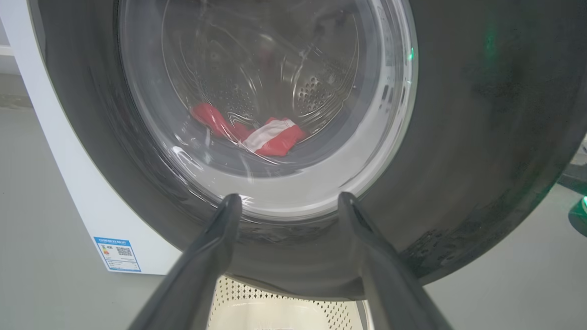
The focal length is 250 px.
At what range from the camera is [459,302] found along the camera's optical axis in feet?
2.06

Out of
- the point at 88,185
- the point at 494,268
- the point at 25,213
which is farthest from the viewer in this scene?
the point at 494,268

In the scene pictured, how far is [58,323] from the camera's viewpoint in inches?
14.85

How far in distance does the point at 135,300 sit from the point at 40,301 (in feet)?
0.54

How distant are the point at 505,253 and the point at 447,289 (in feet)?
1.26

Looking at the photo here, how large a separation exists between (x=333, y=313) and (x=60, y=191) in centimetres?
74.0

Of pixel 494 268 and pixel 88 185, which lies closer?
pixel 88 185

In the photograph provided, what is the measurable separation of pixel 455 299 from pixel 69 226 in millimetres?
993

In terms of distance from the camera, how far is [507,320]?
61.0cm

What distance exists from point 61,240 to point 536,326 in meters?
1.22

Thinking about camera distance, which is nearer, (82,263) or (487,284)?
(82,263)

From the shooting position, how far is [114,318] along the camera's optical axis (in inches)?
16.12

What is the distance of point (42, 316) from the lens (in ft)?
1.24

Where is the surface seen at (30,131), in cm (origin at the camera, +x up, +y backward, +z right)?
(11.4, -75.2, -87.0)

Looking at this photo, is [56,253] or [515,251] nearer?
[56,253]

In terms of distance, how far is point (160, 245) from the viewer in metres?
0.45

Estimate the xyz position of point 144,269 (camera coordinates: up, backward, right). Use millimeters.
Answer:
(-219, -483, -310)

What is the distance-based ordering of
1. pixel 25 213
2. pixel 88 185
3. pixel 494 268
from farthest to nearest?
pixel 494 268 → pixel 25 213 → pixel 88 185

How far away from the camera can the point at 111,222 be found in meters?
0.41

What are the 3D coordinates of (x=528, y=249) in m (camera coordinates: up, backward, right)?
(-0.323, -0.892, 0.905)

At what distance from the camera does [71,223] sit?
535 mm

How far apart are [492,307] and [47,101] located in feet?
3.45

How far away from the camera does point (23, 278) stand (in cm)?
41.6
